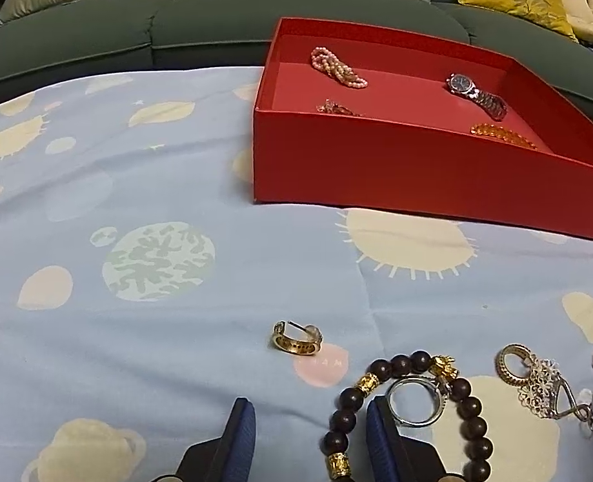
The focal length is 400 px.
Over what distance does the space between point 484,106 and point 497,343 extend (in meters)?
0.27

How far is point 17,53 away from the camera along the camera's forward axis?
72.3 cm

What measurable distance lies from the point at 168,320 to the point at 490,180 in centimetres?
16.2

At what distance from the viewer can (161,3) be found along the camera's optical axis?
810 millimetres

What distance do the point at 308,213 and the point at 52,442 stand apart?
0.15 m

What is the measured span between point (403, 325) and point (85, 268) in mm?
141

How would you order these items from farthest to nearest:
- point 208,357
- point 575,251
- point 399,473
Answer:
point 575,251 > point 208,357 > point 399,473

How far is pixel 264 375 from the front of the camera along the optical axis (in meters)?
0.13

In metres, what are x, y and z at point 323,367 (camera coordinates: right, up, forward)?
(0.009, -0.044, 0.135)

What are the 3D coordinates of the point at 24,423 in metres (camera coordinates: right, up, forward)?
(-0.100, -0.060, 0.108)

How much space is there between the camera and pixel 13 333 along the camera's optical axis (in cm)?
13.7

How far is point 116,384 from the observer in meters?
0.12

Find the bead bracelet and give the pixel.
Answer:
(470,408)

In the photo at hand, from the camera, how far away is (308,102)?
0.975 feet

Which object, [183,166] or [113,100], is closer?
[183,166]

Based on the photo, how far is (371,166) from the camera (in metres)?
0.18

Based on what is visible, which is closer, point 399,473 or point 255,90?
point 399,473

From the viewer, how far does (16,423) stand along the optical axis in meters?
0.11
